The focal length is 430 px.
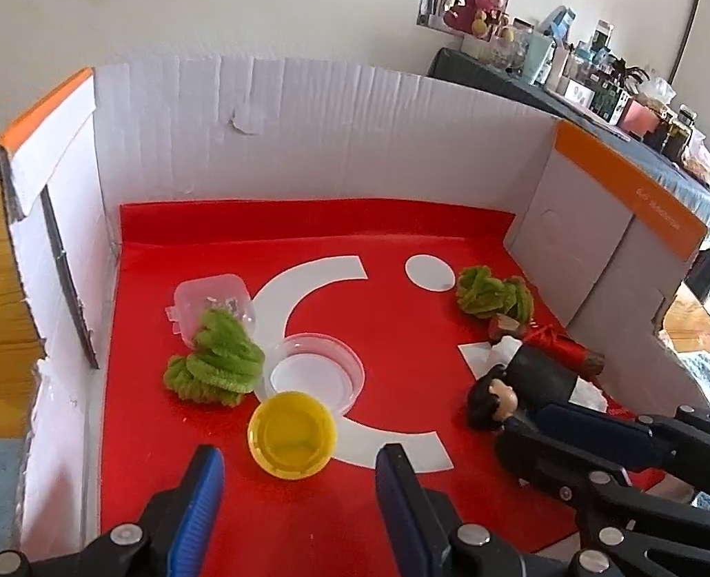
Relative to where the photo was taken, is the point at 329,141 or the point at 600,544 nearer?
the point at 600,544

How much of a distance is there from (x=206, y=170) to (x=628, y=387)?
26.3 cm

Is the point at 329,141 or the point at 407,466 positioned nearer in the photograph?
the point at 407,466

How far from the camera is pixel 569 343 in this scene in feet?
0.692

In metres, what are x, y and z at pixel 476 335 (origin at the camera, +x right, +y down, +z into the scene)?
(0.067, 0.024, 0.225)

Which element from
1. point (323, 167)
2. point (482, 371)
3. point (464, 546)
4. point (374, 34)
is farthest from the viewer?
point (374, 34)

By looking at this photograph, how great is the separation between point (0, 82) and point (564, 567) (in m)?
1.364

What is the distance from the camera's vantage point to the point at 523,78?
102.2 centimetres

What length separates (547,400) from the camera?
0.179 meters

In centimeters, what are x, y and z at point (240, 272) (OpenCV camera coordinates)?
(-6.0, -0.9, 22.0)

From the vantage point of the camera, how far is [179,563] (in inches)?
2.50

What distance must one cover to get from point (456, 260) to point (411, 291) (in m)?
0.052

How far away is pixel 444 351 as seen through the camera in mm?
209

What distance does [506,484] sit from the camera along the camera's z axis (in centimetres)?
15.5

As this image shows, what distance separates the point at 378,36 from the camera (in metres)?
1.087

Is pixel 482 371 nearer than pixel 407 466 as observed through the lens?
No

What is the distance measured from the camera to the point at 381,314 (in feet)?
0.722

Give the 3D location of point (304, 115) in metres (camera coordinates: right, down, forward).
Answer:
(-0.024, -0.092, 0.210)

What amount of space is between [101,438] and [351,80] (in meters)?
0.206

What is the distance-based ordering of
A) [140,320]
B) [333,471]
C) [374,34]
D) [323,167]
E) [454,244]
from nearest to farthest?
1. [333,471]
2. [140,320]
3. [323,167]
4. [454,244]
5. [374,34]

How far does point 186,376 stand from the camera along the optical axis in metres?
0.150

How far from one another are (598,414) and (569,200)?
0.508 feet

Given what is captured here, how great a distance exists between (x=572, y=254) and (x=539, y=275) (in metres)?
0.032
